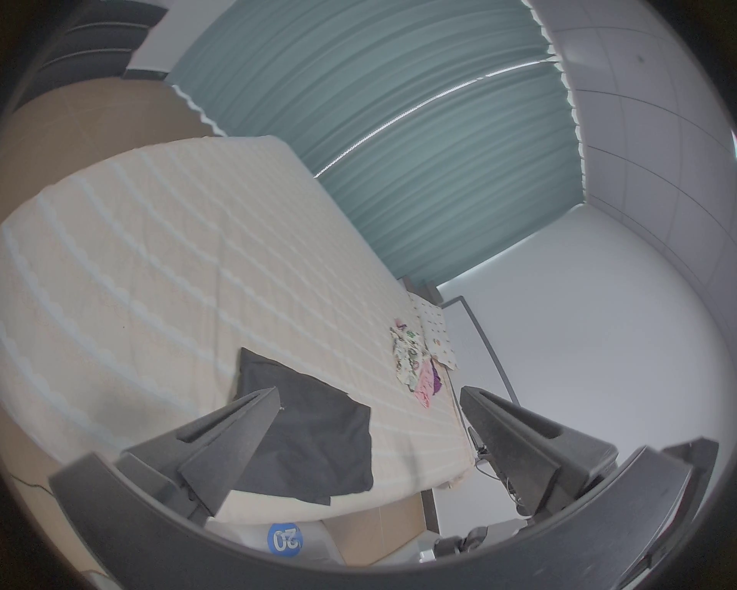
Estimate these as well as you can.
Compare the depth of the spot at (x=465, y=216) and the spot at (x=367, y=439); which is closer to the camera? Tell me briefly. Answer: Looks like the spot at (x=367, y=439).
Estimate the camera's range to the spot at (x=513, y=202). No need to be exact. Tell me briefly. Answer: It's roughly 1602 millimeters from the lens.
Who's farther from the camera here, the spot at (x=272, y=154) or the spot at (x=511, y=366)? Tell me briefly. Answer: The spot at (x=511, y=366) is the farther one.
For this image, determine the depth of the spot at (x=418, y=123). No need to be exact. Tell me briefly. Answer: I'd estimate 1183 millimeters.
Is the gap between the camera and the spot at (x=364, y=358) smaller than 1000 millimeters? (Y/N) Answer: Y
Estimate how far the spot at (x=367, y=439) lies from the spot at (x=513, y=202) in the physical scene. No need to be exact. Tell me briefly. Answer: Looks like 2262 millimeters.
